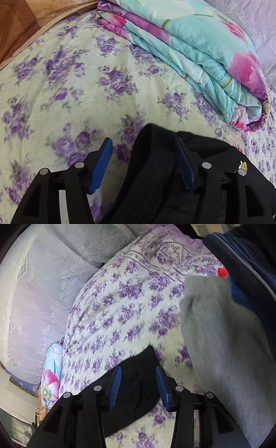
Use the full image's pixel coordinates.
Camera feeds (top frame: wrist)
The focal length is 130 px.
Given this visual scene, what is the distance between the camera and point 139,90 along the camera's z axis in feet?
0.571

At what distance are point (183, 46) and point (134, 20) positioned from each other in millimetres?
103

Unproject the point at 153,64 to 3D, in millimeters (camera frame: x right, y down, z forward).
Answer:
(26, -80, 206)

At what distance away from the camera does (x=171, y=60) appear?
208 millimetres

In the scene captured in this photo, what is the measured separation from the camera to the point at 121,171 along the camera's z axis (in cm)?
12.6

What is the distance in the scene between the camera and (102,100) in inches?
5.99

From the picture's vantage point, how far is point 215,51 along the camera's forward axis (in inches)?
6.43

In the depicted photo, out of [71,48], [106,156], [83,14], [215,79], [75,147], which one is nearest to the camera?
[106,156]

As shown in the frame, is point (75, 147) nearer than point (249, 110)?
Yes

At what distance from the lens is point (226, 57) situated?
0.515 ft

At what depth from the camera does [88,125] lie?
0.134 metres

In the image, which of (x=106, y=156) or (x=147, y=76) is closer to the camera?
(x=106, y=156)

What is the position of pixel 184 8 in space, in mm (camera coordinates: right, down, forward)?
(95, -216, 189)

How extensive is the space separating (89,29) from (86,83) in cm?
13.0

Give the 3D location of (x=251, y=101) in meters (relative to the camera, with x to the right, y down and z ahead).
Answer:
(0.206, -0.017, 0.163)

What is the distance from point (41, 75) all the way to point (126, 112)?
128mm

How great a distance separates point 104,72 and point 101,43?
67mm

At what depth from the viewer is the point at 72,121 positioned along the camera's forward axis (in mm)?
128

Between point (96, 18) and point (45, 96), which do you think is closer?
point (45, 96)

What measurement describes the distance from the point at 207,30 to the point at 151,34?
0.104 m

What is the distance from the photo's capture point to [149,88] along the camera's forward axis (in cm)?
18.1

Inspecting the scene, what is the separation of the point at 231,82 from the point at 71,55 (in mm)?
266

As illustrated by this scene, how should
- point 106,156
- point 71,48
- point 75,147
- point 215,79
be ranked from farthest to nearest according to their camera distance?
point 215,79, point 71,48, point 75,147, point 106,156
